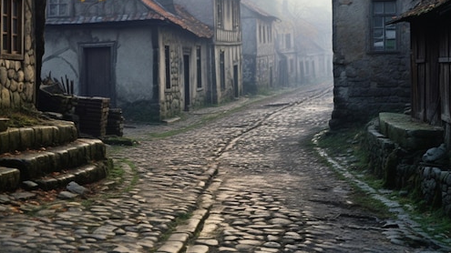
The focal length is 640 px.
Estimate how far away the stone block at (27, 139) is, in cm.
963.3
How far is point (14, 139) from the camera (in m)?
9.305
